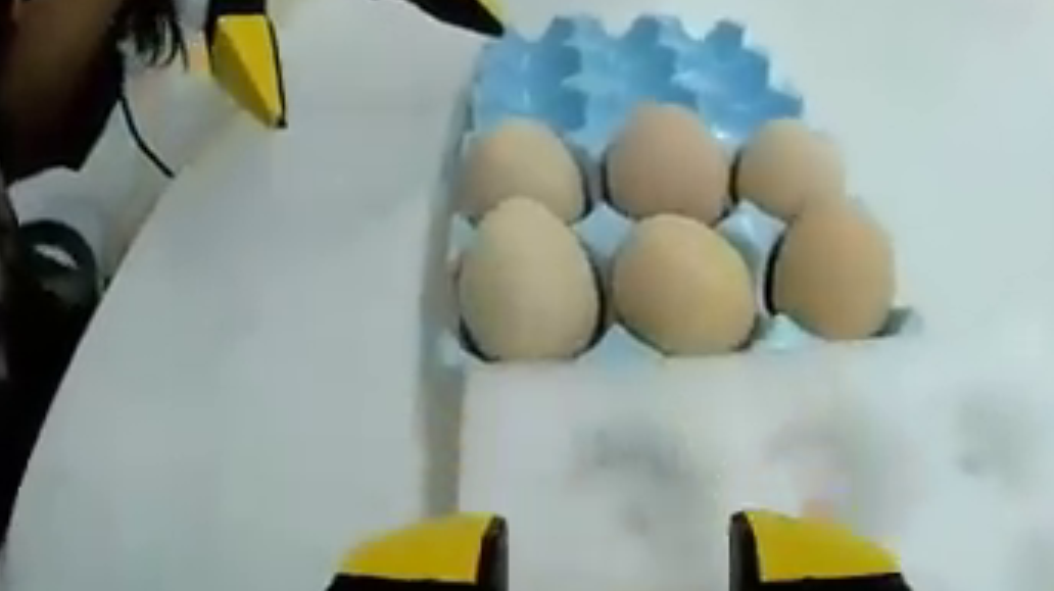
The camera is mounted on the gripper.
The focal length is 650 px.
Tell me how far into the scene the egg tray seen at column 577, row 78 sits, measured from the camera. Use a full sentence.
The distance from the camera to the egg tray seen at column 577, row 78 is 28.0 centimetres.

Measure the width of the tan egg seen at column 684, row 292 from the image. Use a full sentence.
The width across the tan egg seen at column 684, row 292 works out to 4.0 centimetres.

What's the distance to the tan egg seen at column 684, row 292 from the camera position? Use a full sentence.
From the viewpoint of this photo, the tan egg seen at column 684, row 292 is 17.5 centimetres away.

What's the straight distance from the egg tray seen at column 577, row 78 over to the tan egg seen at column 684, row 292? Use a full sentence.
The estimated distance from the tan egg seen at column 684, row 292 to the egg tray seen at column 577, row 78 is 13.7 centimetres.

